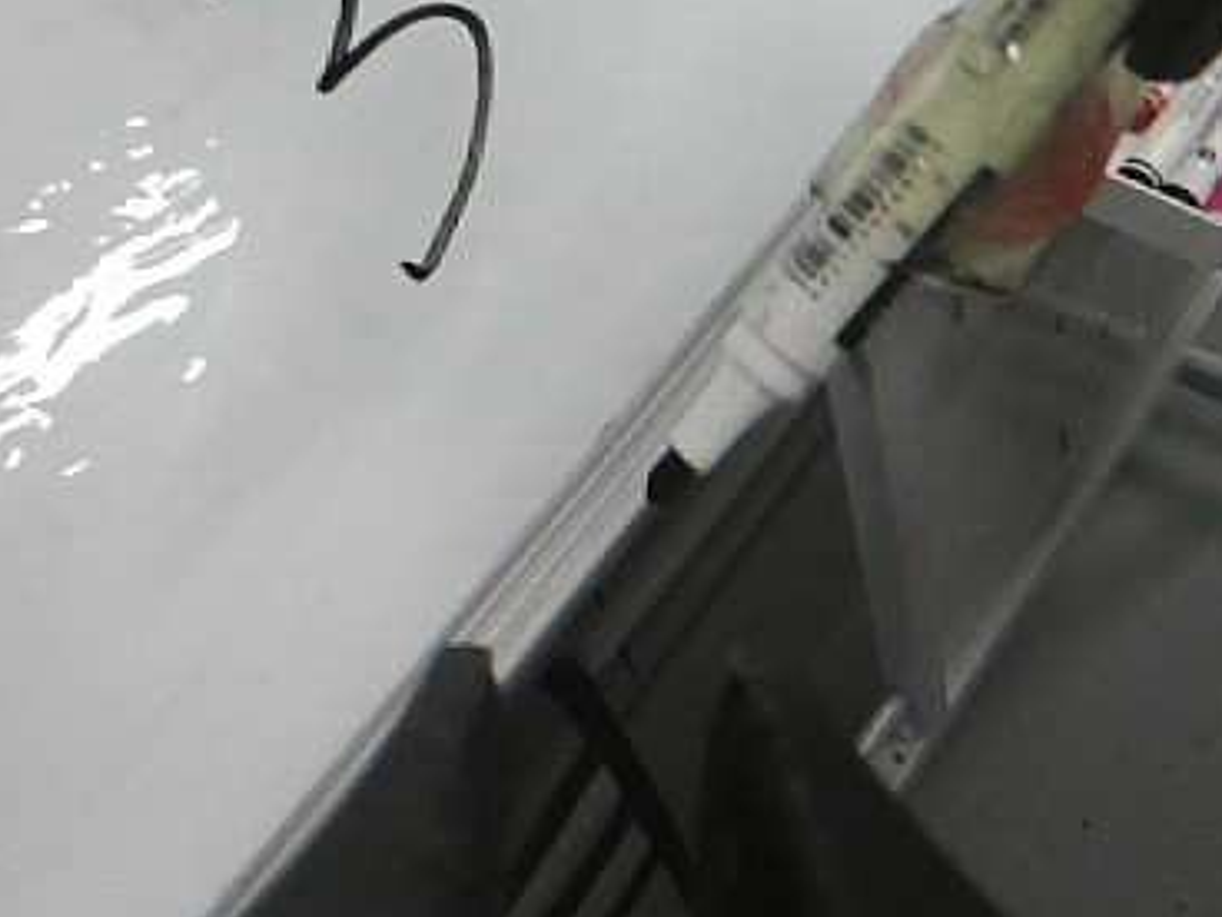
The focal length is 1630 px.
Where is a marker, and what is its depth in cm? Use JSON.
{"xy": [977, 91], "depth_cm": 18.9}
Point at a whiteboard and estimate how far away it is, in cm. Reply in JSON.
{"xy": [24, 463], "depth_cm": 30.2}
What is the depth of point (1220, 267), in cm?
55.5
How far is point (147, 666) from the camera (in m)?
0.310
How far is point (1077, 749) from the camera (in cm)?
117.9
